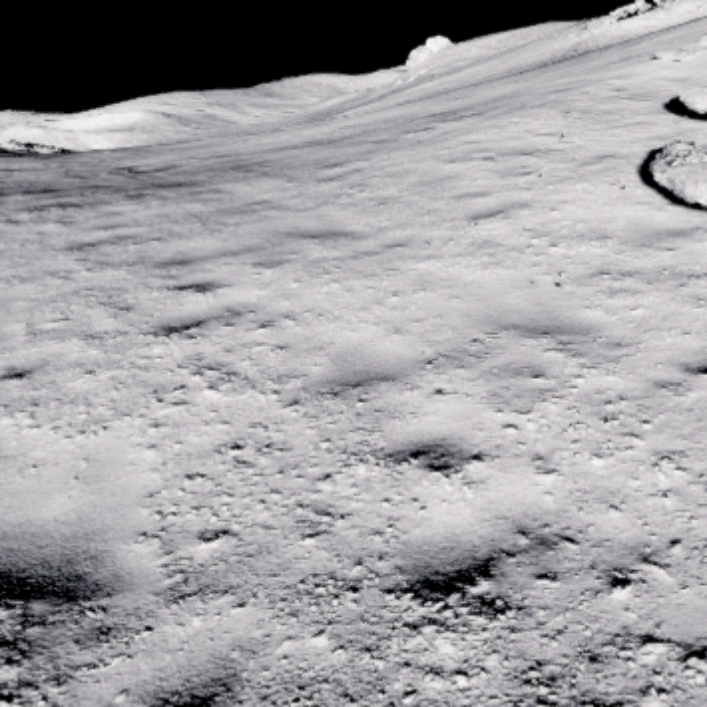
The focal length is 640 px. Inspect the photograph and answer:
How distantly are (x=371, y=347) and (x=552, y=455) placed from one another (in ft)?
6.94

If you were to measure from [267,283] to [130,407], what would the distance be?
2.39 meters

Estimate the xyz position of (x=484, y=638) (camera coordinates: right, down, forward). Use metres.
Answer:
(0.64, 1.37, 2.99)

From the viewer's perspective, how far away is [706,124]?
1010 centimetres

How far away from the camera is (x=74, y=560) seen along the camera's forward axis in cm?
402

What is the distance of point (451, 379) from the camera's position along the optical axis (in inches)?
200

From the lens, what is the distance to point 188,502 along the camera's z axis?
431 cm

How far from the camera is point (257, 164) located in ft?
48.8

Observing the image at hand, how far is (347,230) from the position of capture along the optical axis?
8.87 meters

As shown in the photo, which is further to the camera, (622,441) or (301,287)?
(301,287)

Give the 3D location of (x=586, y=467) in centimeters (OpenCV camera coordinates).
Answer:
(152, 74, 393)

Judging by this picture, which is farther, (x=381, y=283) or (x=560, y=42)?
(x=560, y=42)

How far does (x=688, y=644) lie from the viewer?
274 centimetres

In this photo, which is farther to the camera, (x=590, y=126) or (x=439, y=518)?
(x=590, y=126)

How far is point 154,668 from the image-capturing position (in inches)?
127

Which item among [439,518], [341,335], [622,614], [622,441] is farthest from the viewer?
[341,335]

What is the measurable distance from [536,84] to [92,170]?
12370 mm

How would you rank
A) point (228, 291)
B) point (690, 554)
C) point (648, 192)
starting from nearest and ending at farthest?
1. point (690, 554)
2. point (228, 291)
3. point (648, 192)

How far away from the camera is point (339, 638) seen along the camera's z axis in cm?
316

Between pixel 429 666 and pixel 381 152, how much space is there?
1107cm

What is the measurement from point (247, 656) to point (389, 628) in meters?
0.68

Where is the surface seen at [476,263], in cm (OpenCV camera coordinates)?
(141, -101, 701)

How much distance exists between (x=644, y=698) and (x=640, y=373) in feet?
8.99
